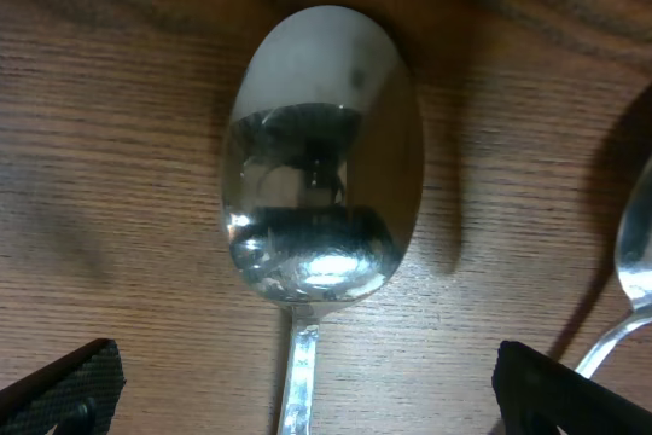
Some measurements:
Query: Operator question: how far should I jog the arm left/right and up/down to center on the spoon at x=321, y=170? Report lengths in cm. A rough figure will do. Reply in plain English.
Result: Correction is 0 cm right and 5 cm up.
